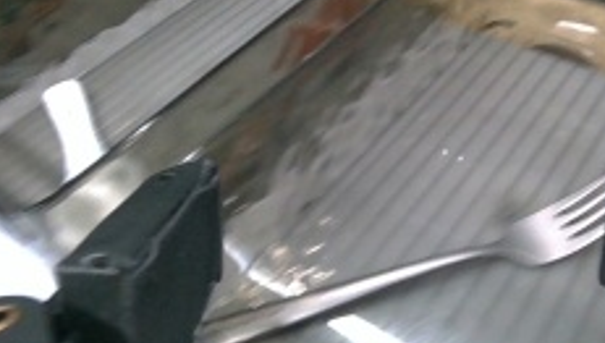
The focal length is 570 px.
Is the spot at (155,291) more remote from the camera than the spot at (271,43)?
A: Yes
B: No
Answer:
B: No
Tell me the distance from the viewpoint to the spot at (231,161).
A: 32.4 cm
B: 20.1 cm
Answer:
B: 20.1 cm
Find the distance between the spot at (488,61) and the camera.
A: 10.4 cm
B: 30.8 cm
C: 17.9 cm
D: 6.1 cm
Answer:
B: 30.8 cm
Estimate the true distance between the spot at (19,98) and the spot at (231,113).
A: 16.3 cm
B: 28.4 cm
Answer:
A: 16.3 cm
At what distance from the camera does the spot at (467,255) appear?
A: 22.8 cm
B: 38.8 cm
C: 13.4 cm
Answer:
A: 22.8 cm
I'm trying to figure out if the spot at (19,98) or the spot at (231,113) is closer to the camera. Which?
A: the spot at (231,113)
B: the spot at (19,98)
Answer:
A: the spot at (231,113)
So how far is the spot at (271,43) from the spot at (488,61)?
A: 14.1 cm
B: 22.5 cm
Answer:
A: 14.1 cm
